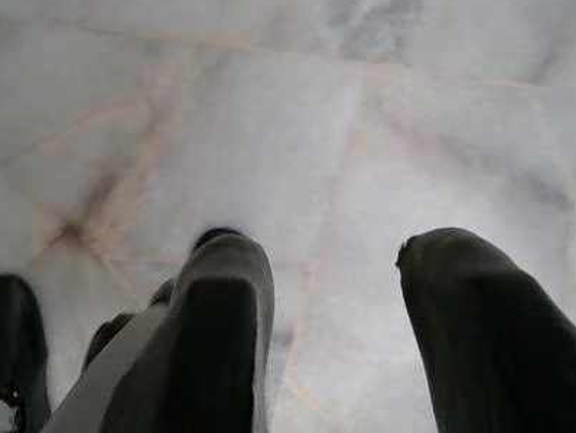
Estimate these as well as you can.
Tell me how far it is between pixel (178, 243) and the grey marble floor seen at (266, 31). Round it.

25 centimeters.

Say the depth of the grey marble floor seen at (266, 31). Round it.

62 centimeters.

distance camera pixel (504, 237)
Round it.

67 centimeters.

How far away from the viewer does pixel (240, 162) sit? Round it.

63 centimeters.

